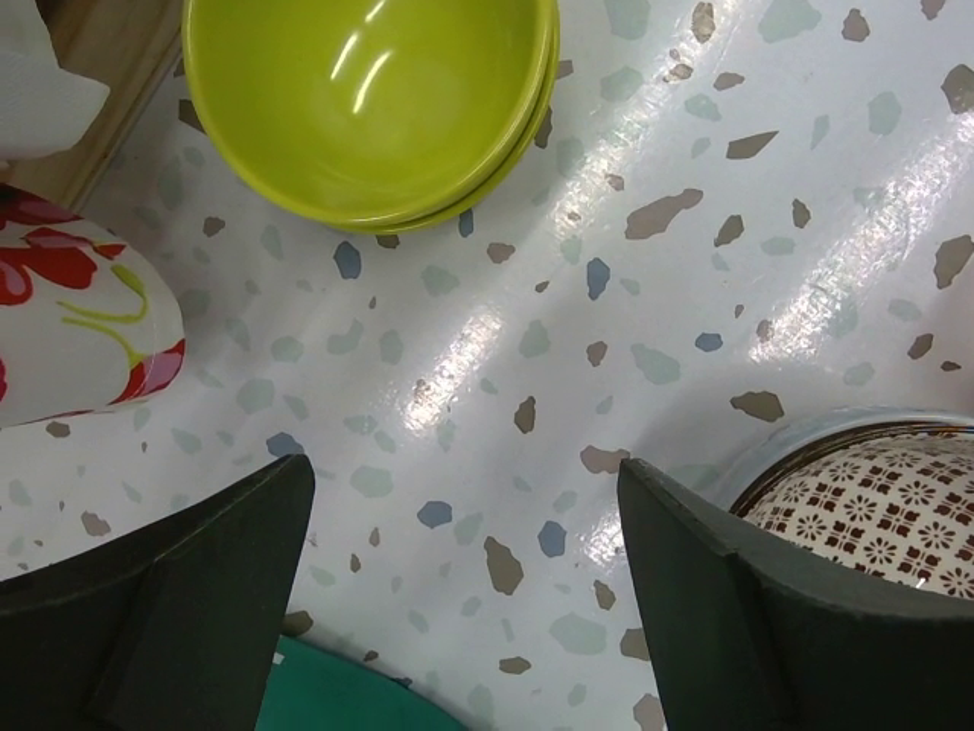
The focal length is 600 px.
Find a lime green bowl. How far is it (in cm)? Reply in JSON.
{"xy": [362, 113], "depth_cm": 20.9}
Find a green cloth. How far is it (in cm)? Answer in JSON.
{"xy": [315, 692], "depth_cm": 24.9}
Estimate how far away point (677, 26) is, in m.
0.215
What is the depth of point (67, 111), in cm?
14.9
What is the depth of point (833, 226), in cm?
21.3
